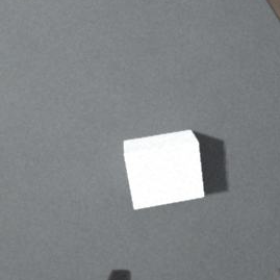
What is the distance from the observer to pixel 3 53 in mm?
197

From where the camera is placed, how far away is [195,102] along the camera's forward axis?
212 mm

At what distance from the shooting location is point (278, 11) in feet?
3.61

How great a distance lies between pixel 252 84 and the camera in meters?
0.21

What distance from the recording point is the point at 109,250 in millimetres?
244

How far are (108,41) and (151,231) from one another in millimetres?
128

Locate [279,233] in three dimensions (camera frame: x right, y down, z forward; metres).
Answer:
(0.101, 0.068, 0.248)

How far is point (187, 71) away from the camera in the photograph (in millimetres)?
205

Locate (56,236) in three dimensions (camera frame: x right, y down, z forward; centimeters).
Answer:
(-5.5, 6.4, 23.7)

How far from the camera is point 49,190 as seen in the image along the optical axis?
226 mm

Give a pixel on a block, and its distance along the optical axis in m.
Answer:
(163,169), 0.202 m

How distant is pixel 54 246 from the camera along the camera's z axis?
0.24 metres
